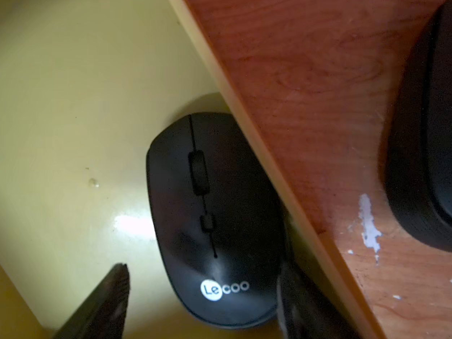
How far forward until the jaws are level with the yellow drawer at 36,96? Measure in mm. 70 millimetres.
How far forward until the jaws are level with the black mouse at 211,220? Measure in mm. 12 millimetres.
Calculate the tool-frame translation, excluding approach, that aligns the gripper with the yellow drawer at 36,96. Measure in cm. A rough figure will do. Left 10 centimetres, up 5 centimetres.
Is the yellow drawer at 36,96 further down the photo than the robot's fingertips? No.
